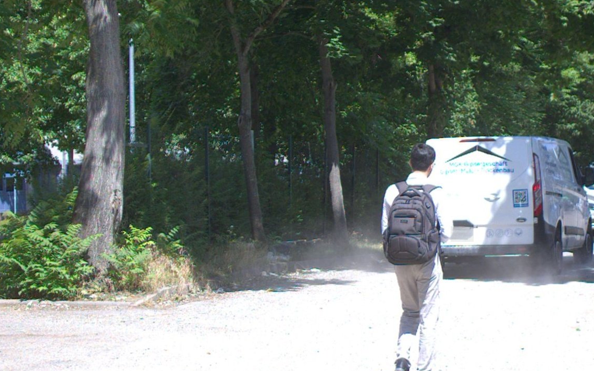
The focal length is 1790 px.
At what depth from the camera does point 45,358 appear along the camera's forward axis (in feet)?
50.8

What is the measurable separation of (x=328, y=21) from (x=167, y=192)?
9.65 meters

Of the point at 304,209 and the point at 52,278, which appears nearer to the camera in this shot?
the point at 52,278

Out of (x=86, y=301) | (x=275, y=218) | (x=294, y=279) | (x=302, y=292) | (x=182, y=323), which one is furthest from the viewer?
(x=275, y=218)

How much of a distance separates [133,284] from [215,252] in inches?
158

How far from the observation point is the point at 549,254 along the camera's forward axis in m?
24.1

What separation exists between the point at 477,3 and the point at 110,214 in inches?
492

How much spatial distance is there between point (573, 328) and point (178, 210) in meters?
8.15

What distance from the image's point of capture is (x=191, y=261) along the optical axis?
22415mm

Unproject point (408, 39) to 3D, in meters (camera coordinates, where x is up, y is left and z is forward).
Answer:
(2.82, -2.16, 34.70)

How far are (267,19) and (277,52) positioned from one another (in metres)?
3.33

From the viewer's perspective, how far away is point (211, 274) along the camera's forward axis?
23.0m

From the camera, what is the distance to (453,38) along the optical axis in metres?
33.3

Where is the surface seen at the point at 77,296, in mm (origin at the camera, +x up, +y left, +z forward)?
(-1284, 2557, 20810)

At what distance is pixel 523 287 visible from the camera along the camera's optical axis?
22974 millimetres

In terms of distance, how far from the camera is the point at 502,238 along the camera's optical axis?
2442 cm

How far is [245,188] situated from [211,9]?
2.93m

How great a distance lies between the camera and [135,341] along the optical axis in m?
16.9

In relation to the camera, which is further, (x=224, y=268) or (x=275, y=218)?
(x=275, y=218)

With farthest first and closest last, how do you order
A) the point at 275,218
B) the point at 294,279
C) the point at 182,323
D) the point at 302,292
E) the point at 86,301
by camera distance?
the point at 275,218 > the point at 294,279 > the point at 302,292 > the point at 86,301 > the point at 182,323

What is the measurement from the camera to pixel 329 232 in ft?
113

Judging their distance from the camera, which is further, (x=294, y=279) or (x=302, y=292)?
(x=294, y=279)

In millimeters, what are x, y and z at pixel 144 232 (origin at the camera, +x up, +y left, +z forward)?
(-593, 1945, 22780)
